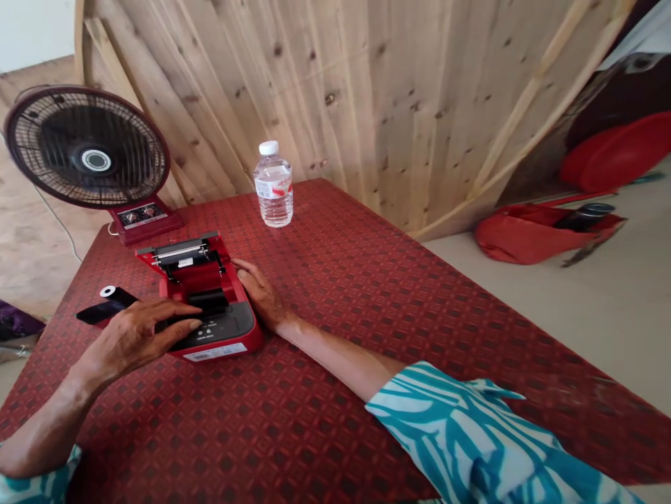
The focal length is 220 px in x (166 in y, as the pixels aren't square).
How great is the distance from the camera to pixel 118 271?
1.179 feet

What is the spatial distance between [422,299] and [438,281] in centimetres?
5.2

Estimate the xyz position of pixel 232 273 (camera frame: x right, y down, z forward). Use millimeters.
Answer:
(-135, 42, 303)

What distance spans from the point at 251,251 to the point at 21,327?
148.3cm

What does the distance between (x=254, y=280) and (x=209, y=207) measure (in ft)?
1.380

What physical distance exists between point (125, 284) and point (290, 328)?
0.354 metres

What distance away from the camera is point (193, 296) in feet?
0.970

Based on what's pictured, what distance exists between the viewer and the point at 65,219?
474 millimetres

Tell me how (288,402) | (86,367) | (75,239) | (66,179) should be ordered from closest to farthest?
(86,367)
(288,402)
(66,179)
(75,239)

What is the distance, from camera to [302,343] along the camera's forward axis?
29.6cm

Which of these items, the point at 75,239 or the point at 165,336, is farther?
the point at 75,239

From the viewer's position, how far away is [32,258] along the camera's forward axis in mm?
484

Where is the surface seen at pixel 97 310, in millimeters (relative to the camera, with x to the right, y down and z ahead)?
(-363, 133, 247)

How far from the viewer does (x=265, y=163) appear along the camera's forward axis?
1.289 ft

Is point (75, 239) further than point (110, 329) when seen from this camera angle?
Yes

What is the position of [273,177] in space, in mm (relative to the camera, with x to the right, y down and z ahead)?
(-100, -179, 408)

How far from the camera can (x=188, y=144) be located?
55.9 centimetres

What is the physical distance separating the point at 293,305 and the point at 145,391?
0.263 metres

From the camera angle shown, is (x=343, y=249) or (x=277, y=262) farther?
(x=343, y=249)

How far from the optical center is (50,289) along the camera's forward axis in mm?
609

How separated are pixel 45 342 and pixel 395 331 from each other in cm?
56.8

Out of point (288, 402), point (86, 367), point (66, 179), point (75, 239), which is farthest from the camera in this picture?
point (75, 239)

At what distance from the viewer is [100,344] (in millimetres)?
141
